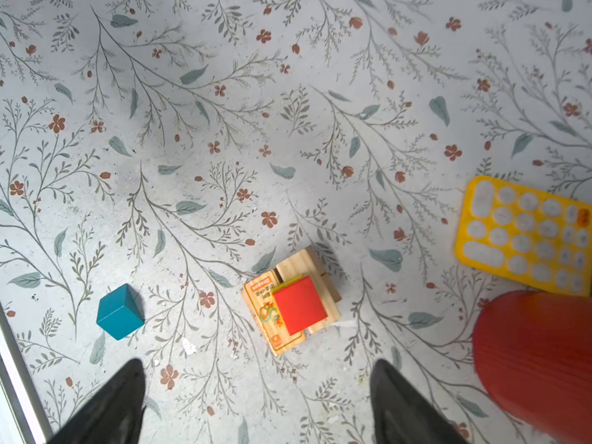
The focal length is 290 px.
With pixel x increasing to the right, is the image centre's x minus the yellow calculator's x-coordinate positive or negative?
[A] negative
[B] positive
[A] negative

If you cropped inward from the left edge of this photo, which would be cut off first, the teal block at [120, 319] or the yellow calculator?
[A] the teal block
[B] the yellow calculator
[A] the teal block

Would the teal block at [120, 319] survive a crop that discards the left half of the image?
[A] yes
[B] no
[B] no

